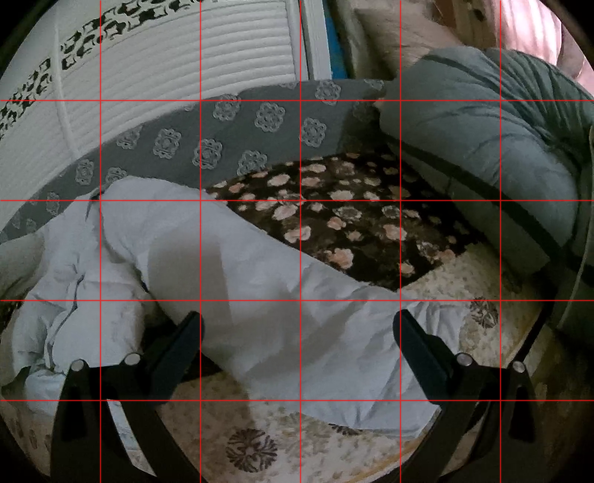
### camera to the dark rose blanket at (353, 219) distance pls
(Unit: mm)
378

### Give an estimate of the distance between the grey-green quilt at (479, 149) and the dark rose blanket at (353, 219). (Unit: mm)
247

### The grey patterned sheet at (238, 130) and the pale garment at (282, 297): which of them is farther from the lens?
grey patterned sheet

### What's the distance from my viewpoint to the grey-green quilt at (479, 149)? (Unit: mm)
238

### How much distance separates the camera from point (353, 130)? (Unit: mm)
578

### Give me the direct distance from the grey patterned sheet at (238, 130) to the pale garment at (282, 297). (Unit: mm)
454

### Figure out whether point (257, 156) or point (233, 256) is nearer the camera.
point (233, 256)

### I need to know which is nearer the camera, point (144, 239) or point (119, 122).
point (144, 239)

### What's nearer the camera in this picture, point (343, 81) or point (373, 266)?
point (373, 266)

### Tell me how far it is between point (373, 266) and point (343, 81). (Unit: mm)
549

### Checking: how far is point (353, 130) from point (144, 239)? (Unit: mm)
577

